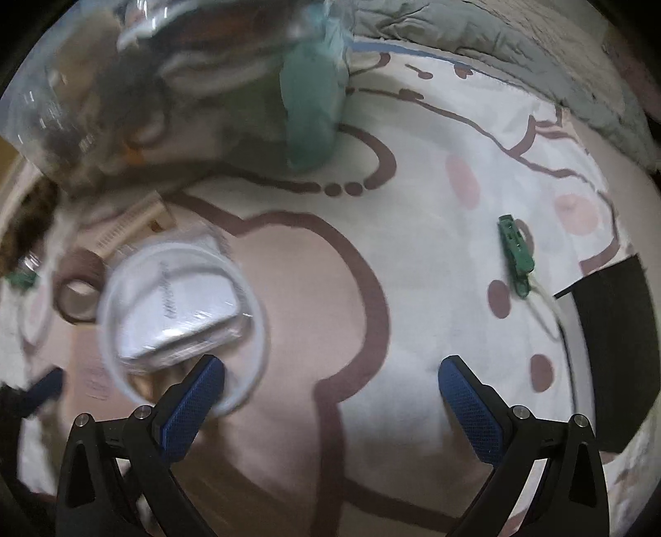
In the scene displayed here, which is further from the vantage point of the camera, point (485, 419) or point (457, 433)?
point (457, 433)

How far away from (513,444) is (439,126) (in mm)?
221

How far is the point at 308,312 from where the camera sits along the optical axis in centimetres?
11.8

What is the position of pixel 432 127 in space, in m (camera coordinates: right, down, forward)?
(0.083, -0.129, 0.171)

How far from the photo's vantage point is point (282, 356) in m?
0.110

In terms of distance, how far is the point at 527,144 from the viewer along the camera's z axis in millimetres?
176

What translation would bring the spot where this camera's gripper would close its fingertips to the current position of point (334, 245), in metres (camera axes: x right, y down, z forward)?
(0.000, -0.057, 0.004)

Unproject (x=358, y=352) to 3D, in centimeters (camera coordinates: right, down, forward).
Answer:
(1.2, 3.1, 11.1)

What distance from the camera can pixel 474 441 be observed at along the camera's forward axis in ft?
0.222

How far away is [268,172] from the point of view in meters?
0.157

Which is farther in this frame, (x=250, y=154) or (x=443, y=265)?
(x=250, y=154)

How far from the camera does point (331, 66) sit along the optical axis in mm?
95

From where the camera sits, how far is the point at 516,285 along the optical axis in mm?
123

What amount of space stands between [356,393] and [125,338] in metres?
0.115

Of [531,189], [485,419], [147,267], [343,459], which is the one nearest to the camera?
[485,419]

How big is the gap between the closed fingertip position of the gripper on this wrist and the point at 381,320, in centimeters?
3.1

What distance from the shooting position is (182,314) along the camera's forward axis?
0.340ft

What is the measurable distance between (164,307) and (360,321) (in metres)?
0.097

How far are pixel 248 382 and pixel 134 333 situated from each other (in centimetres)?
6.3

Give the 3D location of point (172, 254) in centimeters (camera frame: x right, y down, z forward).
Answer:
(-8.9, -1.6, 12.2)

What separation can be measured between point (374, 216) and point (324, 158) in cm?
6.0

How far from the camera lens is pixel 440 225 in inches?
5.37

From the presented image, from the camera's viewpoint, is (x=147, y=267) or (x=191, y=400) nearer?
(x=191, y=400)

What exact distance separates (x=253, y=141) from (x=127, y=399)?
0.586 ft

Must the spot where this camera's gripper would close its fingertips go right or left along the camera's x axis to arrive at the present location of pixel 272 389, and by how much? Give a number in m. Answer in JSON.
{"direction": "left", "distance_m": 0.028}

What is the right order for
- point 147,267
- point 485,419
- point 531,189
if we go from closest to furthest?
point 485,419 → point 147,267 → point 531,189

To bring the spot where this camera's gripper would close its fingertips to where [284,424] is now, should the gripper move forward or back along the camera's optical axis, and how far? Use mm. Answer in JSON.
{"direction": "back", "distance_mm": 31}
